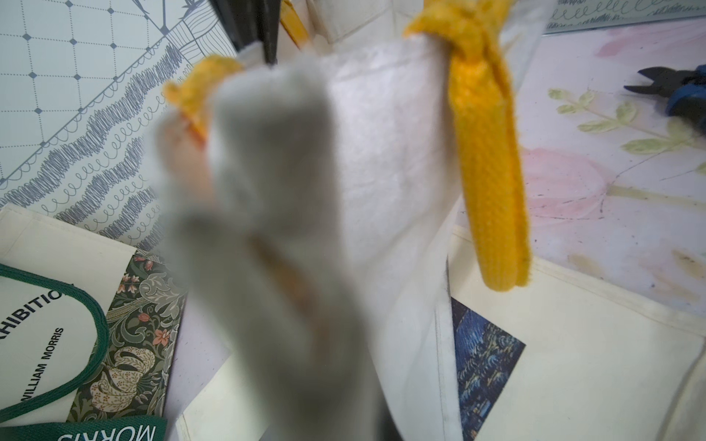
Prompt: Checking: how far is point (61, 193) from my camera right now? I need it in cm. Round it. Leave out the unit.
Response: 39

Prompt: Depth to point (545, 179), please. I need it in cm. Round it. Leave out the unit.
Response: 26

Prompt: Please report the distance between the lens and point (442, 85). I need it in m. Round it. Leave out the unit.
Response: 0.06

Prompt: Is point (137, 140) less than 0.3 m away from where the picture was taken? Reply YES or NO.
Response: NO

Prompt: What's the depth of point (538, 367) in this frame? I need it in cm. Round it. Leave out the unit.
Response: 18

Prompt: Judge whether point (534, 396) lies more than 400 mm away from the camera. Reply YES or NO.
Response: NO

